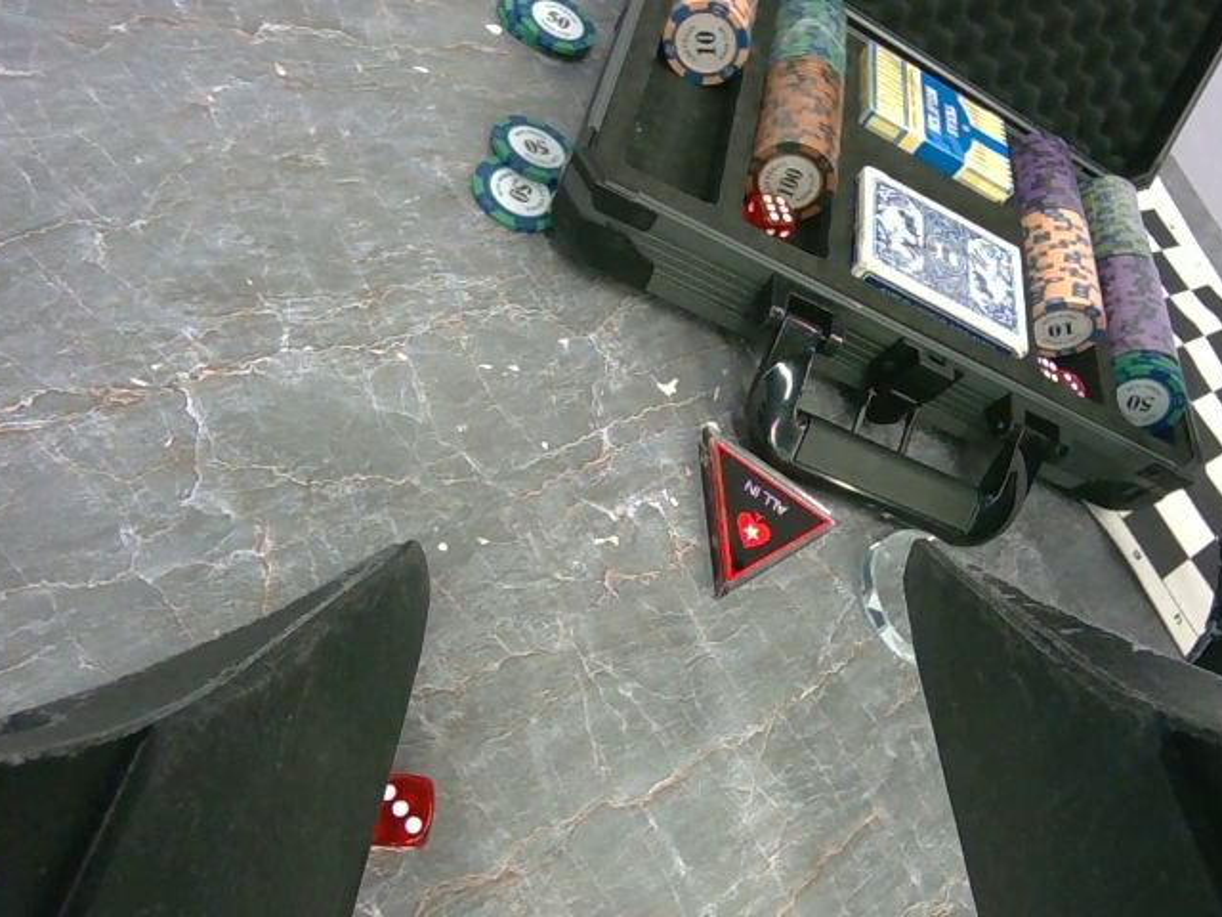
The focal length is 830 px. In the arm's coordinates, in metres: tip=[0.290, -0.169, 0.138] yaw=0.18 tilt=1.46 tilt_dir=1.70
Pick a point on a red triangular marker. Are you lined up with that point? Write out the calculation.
Red triangular marker: at (757, 512)
Going straight down, the gripper lands at: (484, 731)
Offset right in the image ≈ 0.094 m
Offset up in the image ≈ 0.091 m
Image right, in the arm's axes = (cos(yaw), sin(yaw)) = (cos(0.18), sin(0.18)) = (0.984, 0.179)
Image up, in the arm's axes = (-sin(yaw), cos(yaw)) = (-0.179, 0.984)
Move = offset right × image right + offset up × image up = 0.094 × (0.984, 0.179) + 0.091 × (-0.179, 0.984) = (0.076, 0.106) m
Goal = tip + move = (0.290, -0.169) + (0.076, 0.106) = (0.366, -0.063) m
Length of the move = √(0.076² + 0.106²) = 0.130 m
Lined up (within 0.02 m)? 0.130 ≥ 0.02, so no
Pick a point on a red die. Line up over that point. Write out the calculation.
Red die: at (407, 812)
Going straight down, the gripper lands at: (484, 731)
Offset right in the image ≈ -0.021 m
Offset up in the image ≈ -0.027 m
Image right, in the arm's axes = (cos(yaw), sin(yaw)) = (cos(0.18), sin(0.18)) = (0.984, 0.179)
Image up, in the arm's axes = (-sin(yaw), cos(yaw)) = (-0.179, 0.984)
Move = offset right × image right + offset up × image up = -0.021 × (0.984, 0.179) + (-0.027) × (-0.179, 0.984) = (-0.016, -0.030) m
Goal = tip + move = (0.290, -0.169) + (-0.016, -0.030) = (0.274, -0.199) m
Length of the move = √((-0.016)² + (-0.030)²) = 0.034 m
Lined up already (within 0.02 m)? 0.034 ≥ 0.02, so no
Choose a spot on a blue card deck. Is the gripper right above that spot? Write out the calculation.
Blue card deck: at (942, 258)
Going straight down, the gripper lands at: (484, 731)
Offset right in the image ≈ 0.162 m
Offset up in the image ≈ 0.206 m
Image right, in the arm's axes = (cos(yaw), sin(yaw)) = (cos(0.18), sin(0.18)) = (0.984, 0.179)
Image up, in the arm's axes = (-sin(yaw), cos(yaw)) = (-0.179, 0.984)
Move = offset right × image right + offset up × image up = 0.162 × (0.984, 0.179) + 0.206 × (-0.179, 0.984) = (0.123, 0.232) m
Goal = tip + move = (0.290, -0.169) + (0.123, 0.232) = (0.413, 0.063) m
Length of the move = √(0.123² + 0.232²) = 0.263 m
Lined up (within 0.02 m)? 0.263 ≥ 0.02, so no
